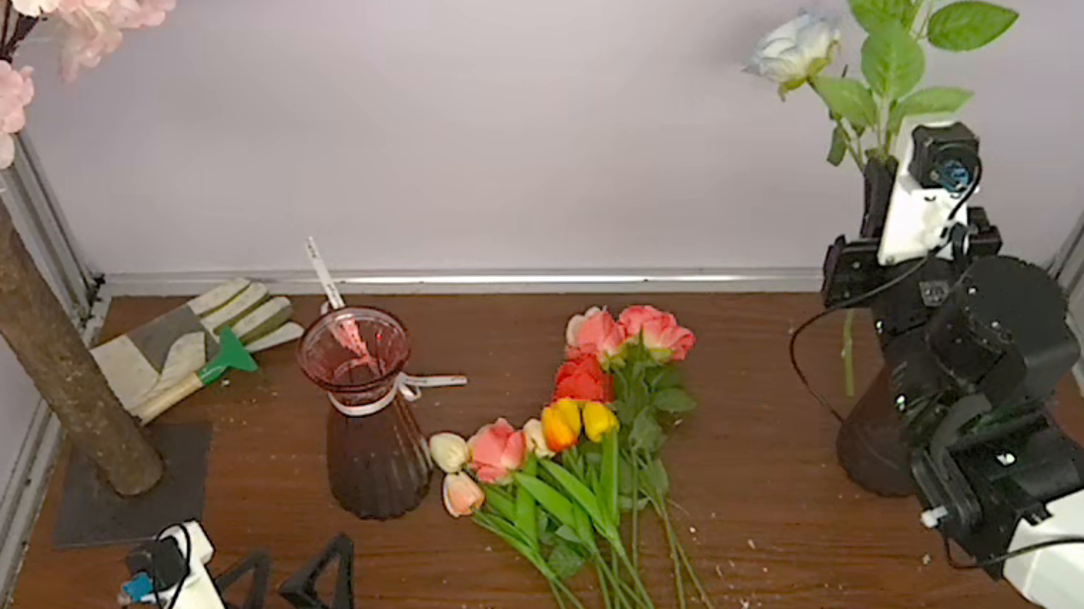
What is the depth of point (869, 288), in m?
0.67
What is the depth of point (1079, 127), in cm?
109.1
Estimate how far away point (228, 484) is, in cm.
106.6
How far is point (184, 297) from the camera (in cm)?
121.6
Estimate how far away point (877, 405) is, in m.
0.98
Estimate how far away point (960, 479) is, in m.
0.58
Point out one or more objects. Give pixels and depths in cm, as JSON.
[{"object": "dark pink vase with ribbon", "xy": [380, 462], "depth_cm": 96.5}, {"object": "orange yellow tulip", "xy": [569, 424], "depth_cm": 105.1}, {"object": "small green garden tool", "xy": [231, 354], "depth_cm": 112.8}, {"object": "pink tulip", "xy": [498, 448], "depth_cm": 103.0}, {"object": "red tulip", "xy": [586, 377], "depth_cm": 108.2}, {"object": "dark tree base plate", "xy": [90, 515], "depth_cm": 104.4}]
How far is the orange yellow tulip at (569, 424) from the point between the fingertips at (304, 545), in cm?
33.8
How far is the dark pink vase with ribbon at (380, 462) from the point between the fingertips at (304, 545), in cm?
16.8
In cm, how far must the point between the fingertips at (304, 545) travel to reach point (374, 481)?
17.6
